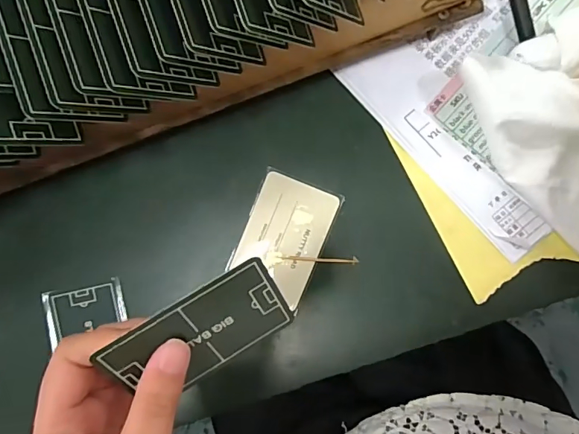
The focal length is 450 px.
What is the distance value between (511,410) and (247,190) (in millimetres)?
311

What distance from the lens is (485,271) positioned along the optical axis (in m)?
0.288

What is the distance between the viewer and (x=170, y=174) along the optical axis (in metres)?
0.329

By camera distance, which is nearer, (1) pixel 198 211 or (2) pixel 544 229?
(2) pixel 544 229

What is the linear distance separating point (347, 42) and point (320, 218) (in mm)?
112

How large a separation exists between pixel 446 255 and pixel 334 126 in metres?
0.115

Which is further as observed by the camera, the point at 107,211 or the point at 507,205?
the point at 107,211

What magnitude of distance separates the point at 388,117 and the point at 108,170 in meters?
0.200

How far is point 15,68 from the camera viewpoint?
22.9 centimetres

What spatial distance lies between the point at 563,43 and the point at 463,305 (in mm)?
169

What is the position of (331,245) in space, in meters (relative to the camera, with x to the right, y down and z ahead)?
(0.029, 0.020, 0.306)

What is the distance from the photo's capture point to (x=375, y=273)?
0.998ft

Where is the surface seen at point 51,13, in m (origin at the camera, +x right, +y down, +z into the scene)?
(-0.110, -0.094, 0.225)

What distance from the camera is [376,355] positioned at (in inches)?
11.97

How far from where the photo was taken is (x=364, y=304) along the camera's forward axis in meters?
0.306

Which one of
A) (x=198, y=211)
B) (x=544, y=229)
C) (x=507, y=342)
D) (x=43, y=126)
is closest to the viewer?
(x=43, y=126)

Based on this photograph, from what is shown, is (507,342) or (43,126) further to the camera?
(507,342)

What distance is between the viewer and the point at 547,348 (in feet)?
3.098

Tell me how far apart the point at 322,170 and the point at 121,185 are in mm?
145

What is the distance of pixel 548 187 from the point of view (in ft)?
0.907

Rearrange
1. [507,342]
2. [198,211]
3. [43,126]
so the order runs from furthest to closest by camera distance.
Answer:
1. [507,342]
2. [198,211]
3. [43,126]

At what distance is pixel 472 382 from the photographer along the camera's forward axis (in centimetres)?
41.3

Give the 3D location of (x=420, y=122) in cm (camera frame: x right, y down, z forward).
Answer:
(8.7, -6.2, 30.0)
